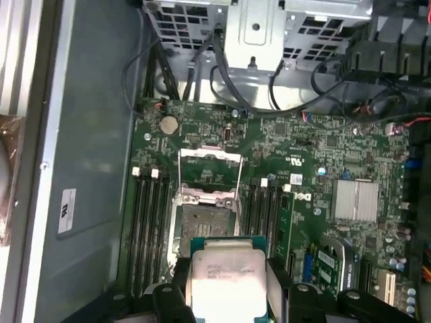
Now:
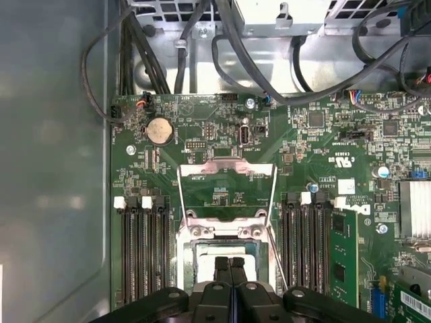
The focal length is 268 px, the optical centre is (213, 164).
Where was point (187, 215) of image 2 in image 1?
[182, 186]
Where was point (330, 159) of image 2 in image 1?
[286, 159]
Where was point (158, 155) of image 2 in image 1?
[166, 142]
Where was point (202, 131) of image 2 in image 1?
[199, 129]
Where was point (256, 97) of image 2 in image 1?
[240, 109]
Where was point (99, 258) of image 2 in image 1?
[117, 208]
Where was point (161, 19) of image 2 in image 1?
[179, 46]
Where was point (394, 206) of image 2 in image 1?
[328, 196]
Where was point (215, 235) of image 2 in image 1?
[199, 202]
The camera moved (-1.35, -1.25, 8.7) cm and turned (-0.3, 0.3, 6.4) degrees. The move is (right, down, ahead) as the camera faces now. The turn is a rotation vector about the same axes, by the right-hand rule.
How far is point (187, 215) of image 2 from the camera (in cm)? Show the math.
In image 1: (182, 186)
Lens distortion: small
With the camera's turn undone = (182, 186) rotated by (0.3, -0.3, -6.4) degrees = (183, 188)
Disparity in y = 188 - 215 = -27 px
Pixels from centre = 188 - 164 = 24 px
Depth = (focal length · move down - pixels from centre · move ahead) / disparity = (268 · (-1.25) - 24 · 8.7) / (-27) = (-335 - 208.8) / (-27) = -543.8 / (-27) = 20.1 cm
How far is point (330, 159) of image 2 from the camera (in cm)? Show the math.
In image 1: (286, 159)
Lens distortion: small
With the camera's turn undone = (286, 159) rotated by (0.3, -0.3, -6.4) degrees = (283, 150)
Disparity in x = 283 - 330 = -47 px
Pixels from centre = 283 - 213 = 70 px
Depth = (focal length · move right - pixels from centre · move ahead) / disparity = (268 · (-1.35) - 70 · 8.7) / (-47) = (-361.8 - 609) / (-47) = -970.8 / (-47) = 20.7 cm
